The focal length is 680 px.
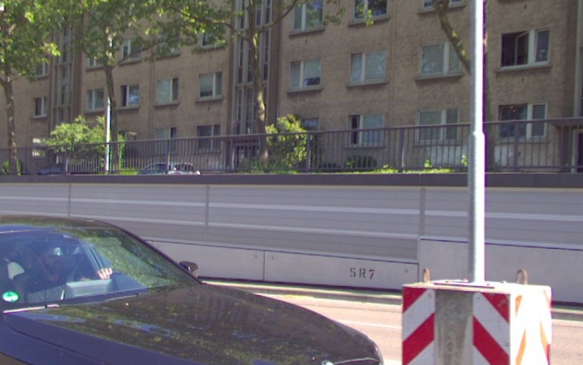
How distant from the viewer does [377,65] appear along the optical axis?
30998 mm

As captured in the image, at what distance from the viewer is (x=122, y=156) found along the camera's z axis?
37.6m

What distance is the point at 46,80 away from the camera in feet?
149

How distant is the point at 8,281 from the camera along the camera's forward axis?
5255 mm

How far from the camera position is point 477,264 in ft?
45.0

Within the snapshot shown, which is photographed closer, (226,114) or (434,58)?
(434,58)

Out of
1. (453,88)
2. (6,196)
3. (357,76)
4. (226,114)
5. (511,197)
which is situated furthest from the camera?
(226,114)

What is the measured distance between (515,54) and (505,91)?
181 centimetres

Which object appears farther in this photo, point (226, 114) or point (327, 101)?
point (226, 114)

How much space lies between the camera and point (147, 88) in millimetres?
39466

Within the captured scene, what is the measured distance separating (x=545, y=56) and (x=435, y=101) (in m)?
4.38

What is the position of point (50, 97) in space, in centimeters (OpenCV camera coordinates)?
(-1631, -562, 4454)

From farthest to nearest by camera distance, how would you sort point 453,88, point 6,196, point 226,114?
point 226,114
point 453,88
point 6,196

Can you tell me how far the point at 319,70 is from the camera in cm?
3265

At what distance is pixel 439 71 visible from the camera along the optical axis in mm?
29356

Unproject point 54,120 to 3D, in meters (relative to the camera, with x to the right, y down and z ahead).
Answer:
(-16.06, -4.09, 44.58)

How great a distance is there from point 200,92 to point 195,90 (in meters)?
0.33

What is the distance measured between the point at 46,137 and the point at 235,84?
55.9 ft

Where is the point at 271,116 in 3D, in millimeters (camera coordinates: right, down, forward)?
(-1082, -3169, 33718)

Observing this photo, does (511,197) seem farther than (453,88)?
No

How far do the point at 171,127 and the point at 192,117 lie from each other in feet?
5.53

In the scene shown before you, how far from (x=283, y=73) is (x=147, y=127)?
9.91 meters

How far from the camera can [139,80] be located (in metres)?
39.9
